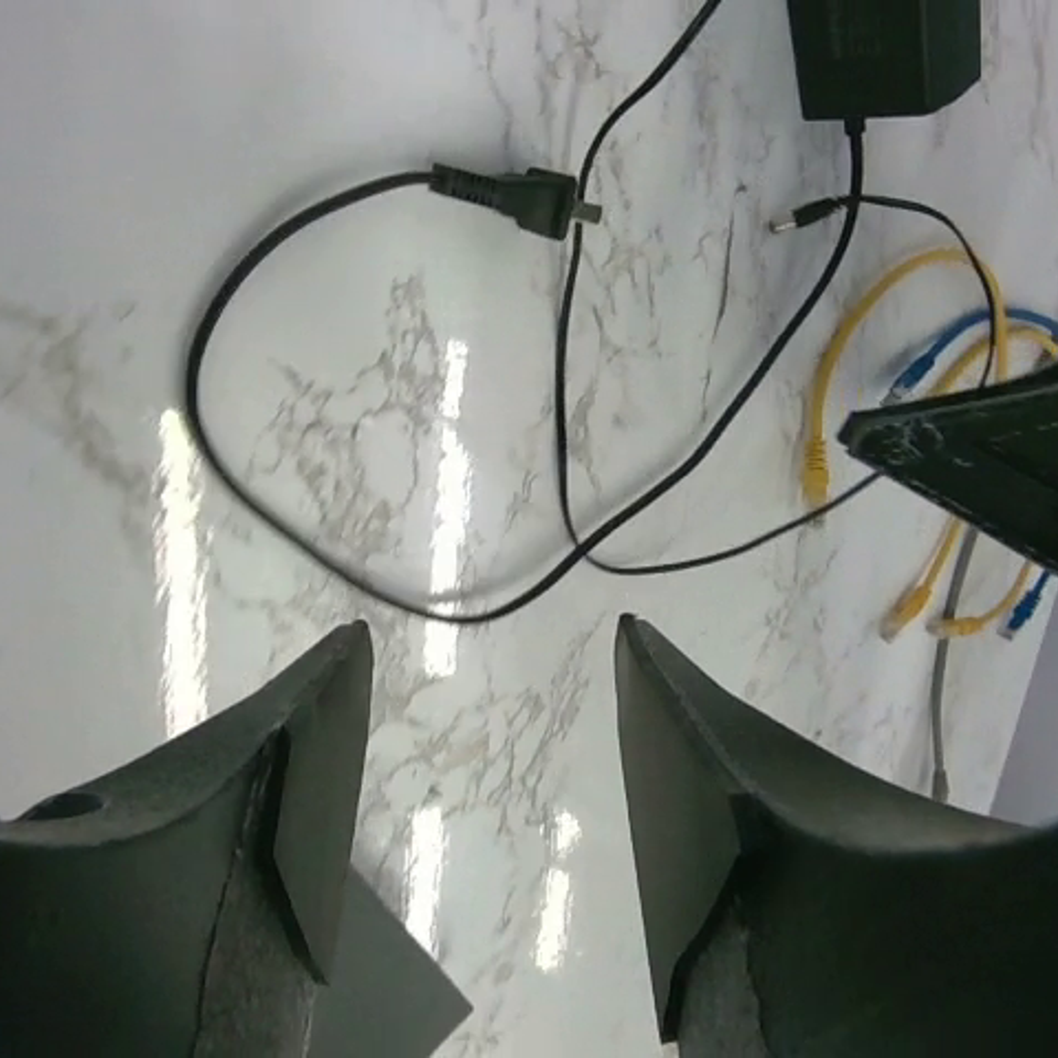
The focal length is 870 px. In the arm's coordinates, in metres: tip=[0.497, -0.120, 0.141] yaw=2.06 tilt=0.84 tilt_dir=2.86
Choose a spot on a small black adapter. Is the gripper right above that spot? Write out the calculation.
Small black adapter: at (871, 56)
Spot straight below the gripper: (209, 483)
Offset right in the image: about 0.245 m
Offset up in the image: about 0.132 m
Image right, in the arm's axes = (cos(yaw), sin(yaw)) = (cos(2.06), sin(2.06)) = (-0.470, 0.883)
Image up, in the arm's axes = (-sin(yaw), cos(yaw)) = (-0.883, -0.470)
Move = offset right * image right + offset up * image up = 0.245 * (-0.470, 0.883) + 0.132 * (-0.883, -0.470) = (-0.232, 0.154) m
New position = tip + move = (0.497, -0.120) + (-0.232, 0.154) = (0.265, 0.034) m
Distance to move = sqrt((-0.232)^2 + 0.154^2) = 0.278 m
Lined up (within 0.02 m)? 0.278 >= 0.02, so no
